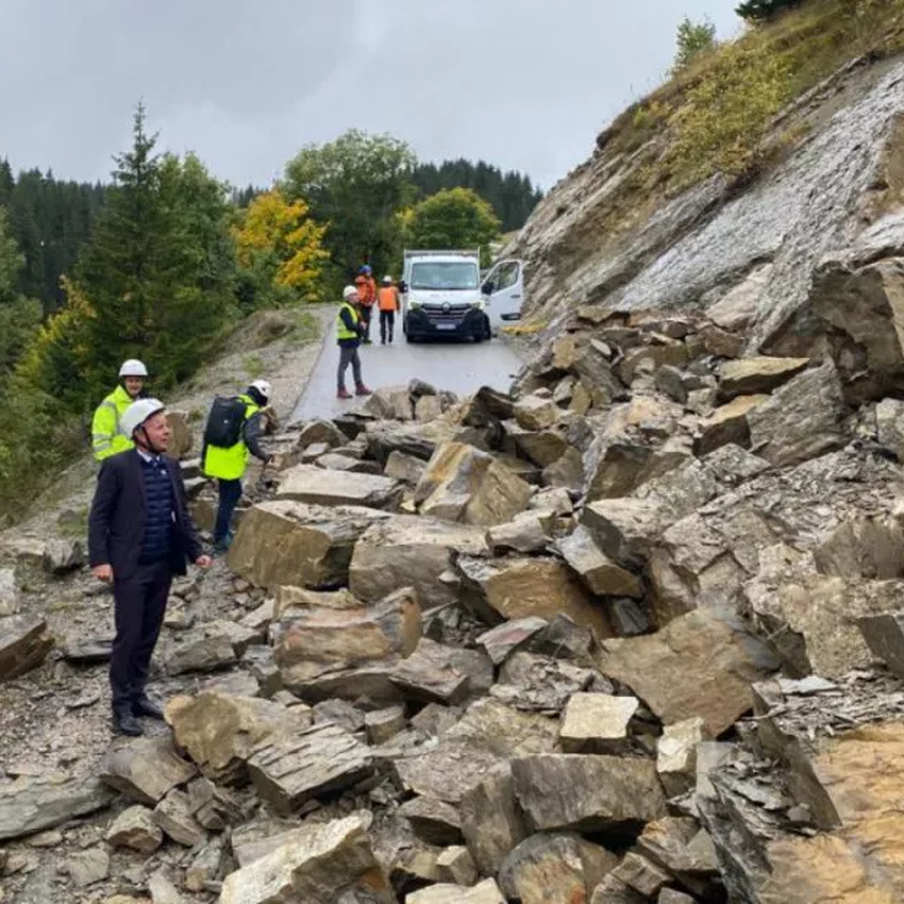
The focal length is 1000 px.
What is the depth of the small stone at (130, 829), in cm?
496.9
